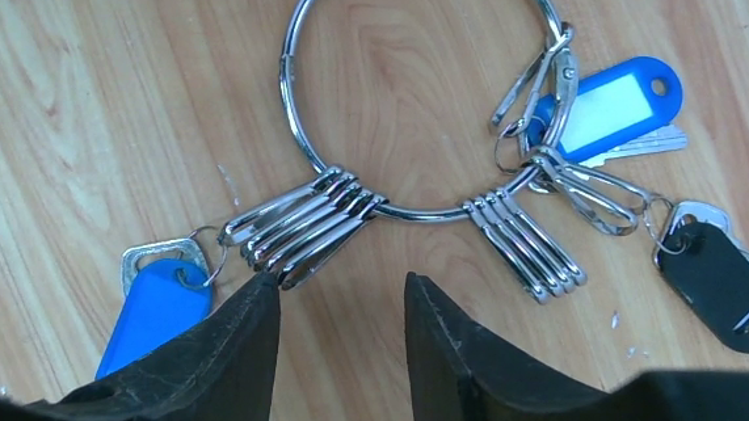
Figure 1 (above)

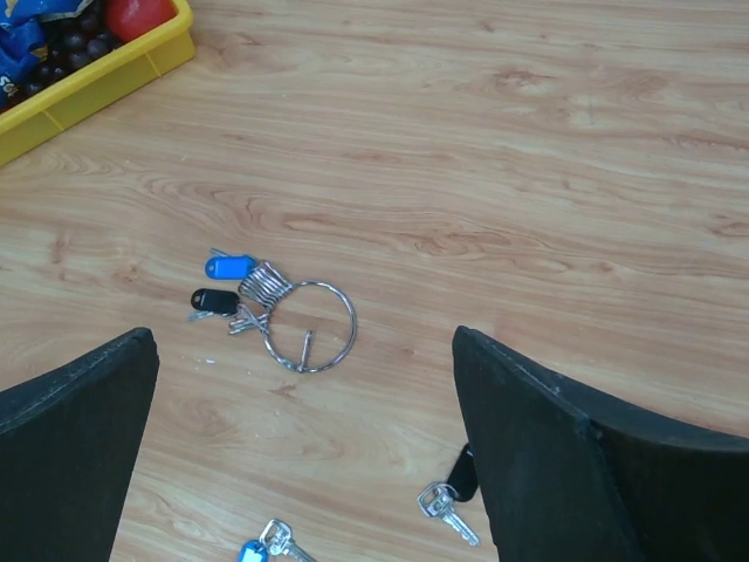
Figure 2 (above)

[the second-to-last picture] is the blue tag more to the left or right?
right
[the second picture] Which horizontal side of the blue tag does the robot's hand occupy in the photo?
right
